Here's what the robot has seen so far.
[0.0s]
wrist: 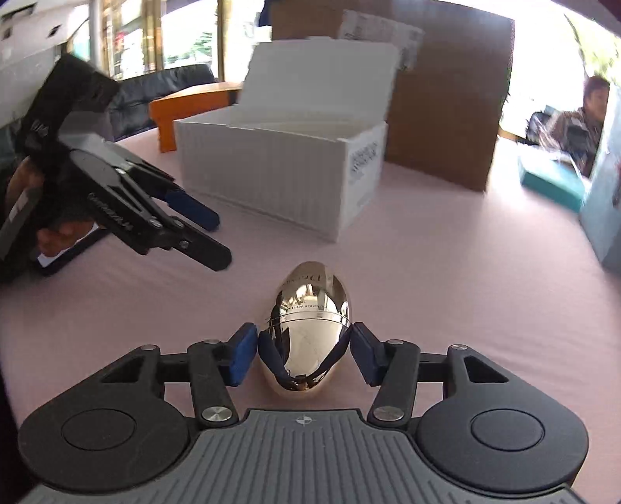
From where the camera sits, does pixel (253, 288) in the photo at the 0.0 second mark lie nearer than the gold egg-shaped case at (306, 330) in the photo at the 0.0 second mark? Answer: no
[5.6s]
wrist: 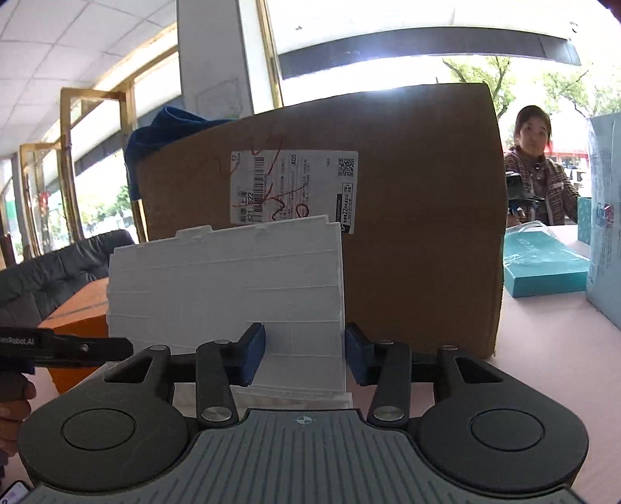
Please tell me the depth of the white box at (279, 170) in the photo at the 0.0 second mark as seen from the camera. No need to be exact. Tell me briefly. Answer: Close to 0.26 m.
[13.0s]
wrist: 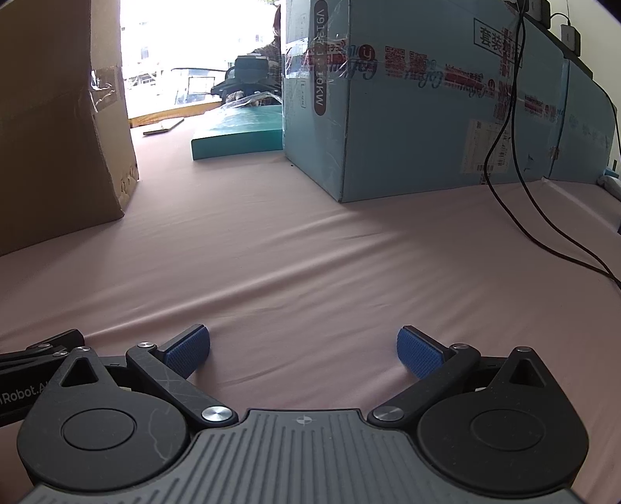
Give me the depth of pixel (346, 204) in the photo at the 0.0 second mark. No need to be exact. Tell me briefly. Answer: Roughly 0.26 m from the viewpoint.
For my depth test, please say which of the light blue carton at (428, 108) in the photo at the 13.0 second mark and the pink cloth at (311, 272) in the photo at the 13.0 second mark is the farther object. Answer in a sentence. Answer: The farther one is the light blue carton.
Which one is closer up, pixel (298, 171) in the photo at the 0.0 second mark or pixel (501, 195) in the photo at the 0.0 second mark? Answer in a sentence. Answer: Pixel (298, 171) in the photo at the 0.0 second mark is the nearer one.
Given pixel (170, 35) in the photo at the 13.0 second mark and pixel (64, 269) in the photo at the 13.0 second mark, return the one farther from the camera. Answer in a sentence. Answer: Pixel (170, 35) in the photo at the 13.0 second mark sits farther back.
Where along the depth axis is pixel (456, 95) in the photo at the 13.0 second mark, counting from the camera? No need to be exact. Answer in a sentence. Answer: Its depth is about 0.25 m.
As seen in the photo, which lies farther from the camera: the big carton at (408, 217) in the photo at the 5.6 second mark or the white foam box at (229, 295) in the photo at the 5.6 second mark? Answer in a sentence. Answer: That's the big carton.
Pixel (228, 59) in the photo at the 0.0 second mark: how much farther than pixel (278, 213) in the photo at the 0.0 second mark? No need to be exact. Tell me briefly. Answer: Close to 2.08 m.
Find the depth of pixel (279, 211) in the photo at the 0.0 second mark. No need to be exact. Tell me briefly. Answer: Approximately 0.29 m.
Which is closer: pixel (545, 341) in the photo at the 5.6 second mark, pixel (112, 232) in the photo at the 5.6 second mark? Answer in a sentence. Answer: Pixel (545, 341) in the photo at the 5.6 second mark is nearer.
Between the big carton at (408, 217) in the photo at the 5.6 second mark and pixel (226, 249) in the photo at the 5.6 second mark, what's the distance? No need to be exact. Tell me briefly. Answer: Roughly 0.17 m in a straight line.
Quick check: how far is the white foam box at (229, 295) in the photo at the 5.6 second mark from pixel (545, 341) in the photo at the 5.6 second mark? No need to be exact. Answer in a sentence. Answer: The distance is about 0.35 m.
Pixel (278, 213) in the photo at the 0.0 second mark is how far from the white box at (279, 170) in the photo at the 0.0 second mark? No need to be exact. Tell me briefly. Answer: Roughly 0.05 m.
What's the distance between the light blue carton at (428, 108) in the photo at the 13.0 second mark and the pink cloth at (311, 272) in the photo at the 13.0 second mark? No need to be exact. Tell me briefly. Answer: About 0.20 m, straight-line.
